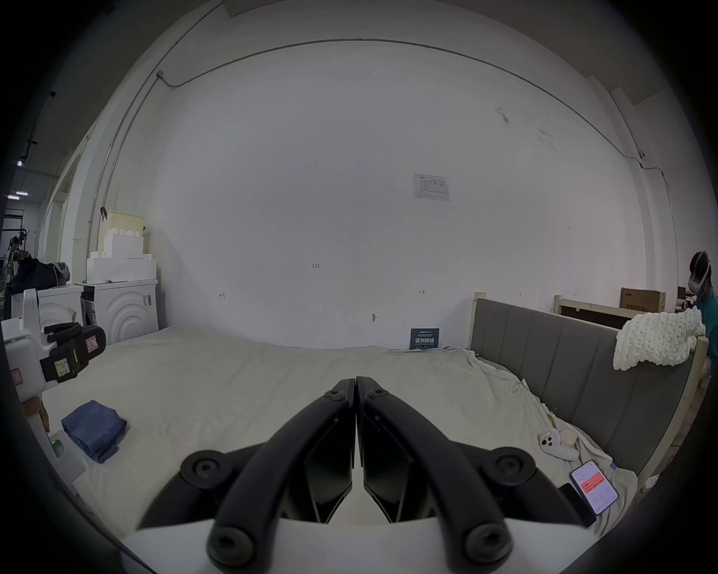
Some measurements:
**Distance of the surface at (297, 107) relative to the surface at (201, 138)? Give it in inches. Use a full sentence.**
The real-world distance between the surface at (201, 138) and the surface at (297, 107) is approximately 33.5 inches.

**Of the two, the surface at (264, 217) and the surface at (440, 367), which is closest to the camera? Use a full sentence.**
In this photo, of the surface at (264, 217) and the surface at (440, 367), the one closer to the camera is the surface at (440, 367).

**Compute the depth of the surface at (201, 138) in camera coordinates. Give it in inches. Use a full sentence.**
From the viewpoint of this photo, the surface at (201, 138) is 44.1 inches away.

**distance from camera to the surface at (297, 107)? Give it in inches. Use a full sentence.**
Measured from the camera, the surface at (297, 107) is 43.7 inches away.

**Is the surface at (237, 144) in excess of 100 inches from the lens? Answer yes or no.**
No.

**quick q: the surface at (376, 392) under 1.8 inches from the cam? Answer yes or no.**
No.

